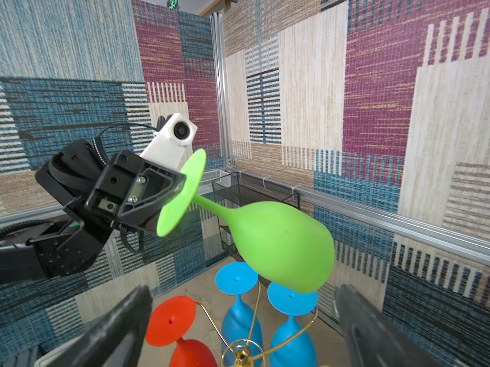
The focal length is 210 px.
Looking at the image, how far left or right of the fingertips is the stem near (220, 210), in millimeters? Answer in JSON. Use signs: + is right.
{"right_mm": -20}

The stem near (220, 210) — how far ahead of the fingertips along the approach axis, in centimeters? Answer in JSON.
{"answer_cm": 9.8}

